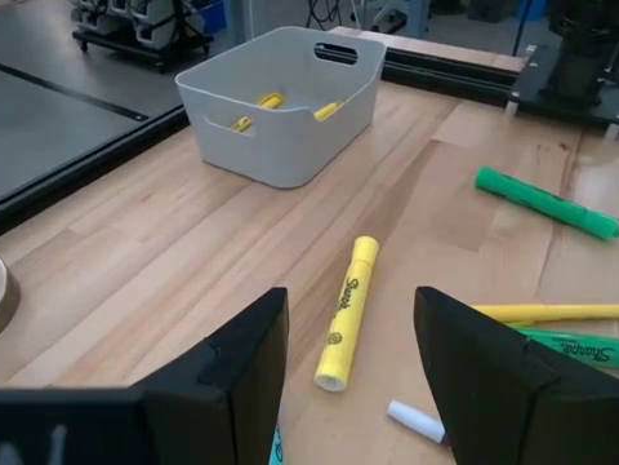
Turning the image 90 degrees counterclockwise, in which half would the green marker at pixel (601, 225) land, bottom or top? Answer: top
After turning the picture upside down, would the yellow marker at pixel (341, 346) end up nearer the bottom edge than the white cap at pixel (423, 424)? Answer: yes
Of the right or left border of the picture, which does the green marker at pixel (601, 225) sit nearer to? Answer: right
Would a student be correct in claiming the camera is closer to the green marker at pixel (601, 225) than to the white cap at pixel (423, 424)? Answer: no
